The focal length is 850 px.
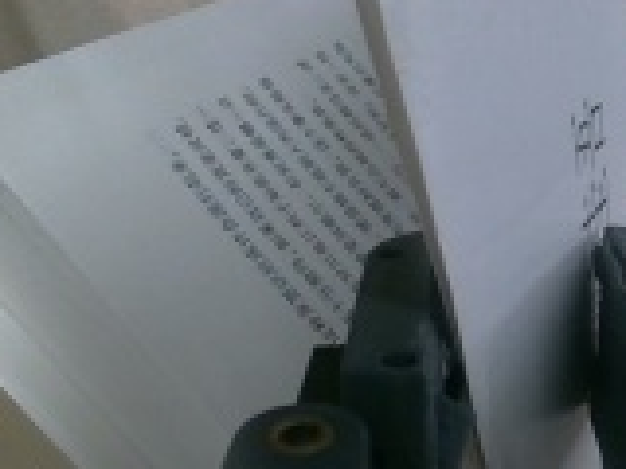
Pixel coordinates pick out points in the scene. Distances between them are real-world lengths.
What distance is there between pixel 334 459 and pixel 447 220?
0.085ft

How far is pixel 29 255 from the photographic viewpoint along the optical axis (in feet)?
0.564

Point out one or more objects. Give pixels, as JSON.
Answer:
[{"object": "text page", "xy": [268, 173]}]

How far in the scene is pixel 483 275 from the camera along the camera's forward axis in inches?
3.33

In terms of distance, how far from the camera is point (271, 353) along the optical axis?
0.181 m

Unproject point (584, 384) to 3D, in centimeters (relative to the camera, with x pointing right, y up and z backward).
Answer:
(3.5, -2.0, -10.6)

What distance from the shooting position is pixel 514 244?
0.289 feet

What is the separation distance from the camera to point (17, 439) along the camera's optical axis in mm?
209

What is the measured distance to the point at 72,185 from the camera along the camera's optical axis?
0.590ft

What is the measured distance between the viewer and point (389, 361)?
7.8 cm

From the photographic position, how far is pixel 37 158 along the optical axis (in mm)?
179

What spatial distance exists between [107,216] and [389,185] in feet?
0.219

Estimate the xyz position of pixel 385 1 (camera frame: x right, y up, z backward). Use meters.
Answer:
(0.006, 0.020, -0.072)
